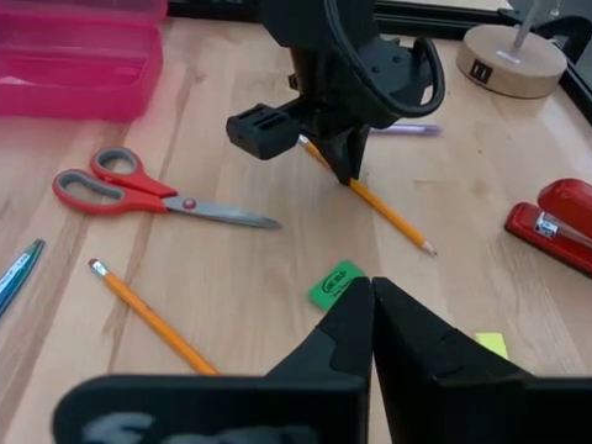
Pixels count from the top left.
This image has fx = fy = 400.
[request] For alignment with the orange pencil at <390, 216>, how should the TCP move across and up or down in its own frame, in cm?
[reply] Right 4.3 centimetres, then down 6.3 centimetres
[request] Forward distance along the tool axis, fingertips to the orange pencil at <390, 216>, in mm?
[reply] 240 millimetres
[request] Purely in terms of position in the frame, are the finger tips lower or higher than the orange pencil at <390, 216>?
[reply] Lower
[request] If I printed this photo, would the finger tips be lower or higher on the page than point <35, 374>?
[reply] Higher
